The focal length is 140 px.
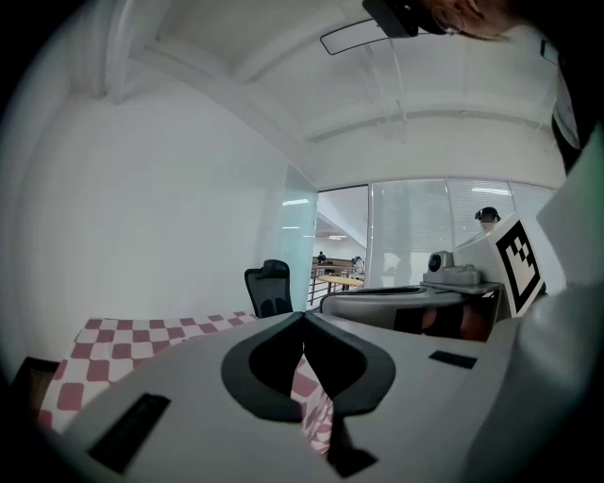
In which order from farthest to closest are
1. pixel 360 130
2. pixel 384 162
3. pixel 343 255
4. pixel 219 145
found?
pixel 343 255 → pixel 360 130 → pixel 384 162 → pixel 219 145

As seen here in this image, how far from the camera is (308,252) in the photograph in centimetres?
229.4

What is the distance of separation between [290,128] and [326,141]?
747 millimetres

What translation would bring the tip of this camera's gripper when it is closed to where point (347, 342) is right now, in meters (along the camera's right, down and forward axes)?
(0.016, -0.001, -0.047)

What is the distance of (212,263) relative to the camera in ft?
3.755

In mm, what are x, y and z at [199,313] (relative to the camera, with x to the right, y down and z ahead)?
(-888, 621, 1011)

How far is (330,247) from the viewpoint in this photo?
3.947m

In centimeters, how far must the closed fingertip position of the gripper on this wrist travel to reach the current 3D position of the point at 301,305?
230.1

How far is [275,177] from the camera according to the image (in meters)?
1.697

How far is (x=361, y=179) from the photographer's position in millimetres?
2014

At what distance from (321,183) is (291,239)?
118.3cm

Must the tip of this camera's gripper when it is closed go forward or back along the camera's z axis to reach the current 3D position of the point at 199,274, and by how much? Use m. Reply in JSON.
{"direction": "forward", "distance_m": 0.934}

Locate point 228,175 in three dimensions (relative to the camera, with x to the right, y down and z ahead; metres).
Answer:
(-0.702, -0.644, 1.218)

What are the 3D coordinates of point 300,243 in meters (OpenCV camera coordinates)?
(-0.017, 0.021, 2.143)

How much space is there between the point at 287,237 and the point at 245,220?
648 millimetres

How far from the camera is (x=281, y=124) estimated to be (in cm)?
190.7

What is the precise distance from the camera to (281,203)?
1805 mm

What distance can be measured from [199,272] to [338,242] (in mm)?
3384

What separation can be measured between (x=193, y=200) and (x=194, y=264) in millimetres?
530

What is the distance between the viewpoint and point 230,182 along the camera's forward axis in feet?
4.070

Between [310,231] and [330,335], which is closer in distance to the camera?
[330,335]

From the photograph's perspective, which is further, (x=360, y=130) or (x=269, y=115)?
(x=360, y=130)

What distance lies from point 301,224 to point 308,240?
0.988 ft

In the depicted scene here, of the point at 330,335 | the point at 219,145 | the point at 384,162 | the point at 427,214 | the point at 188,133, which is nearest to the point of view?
the point at 330,335

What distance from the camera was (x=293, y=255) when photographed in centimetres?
200.9

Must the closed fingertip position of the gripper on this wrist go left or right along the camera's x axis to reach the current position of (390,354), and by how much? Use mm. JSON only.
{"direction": "right", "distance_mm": 30}

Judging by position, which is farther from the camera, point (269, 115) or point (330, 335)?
point (269, 115)
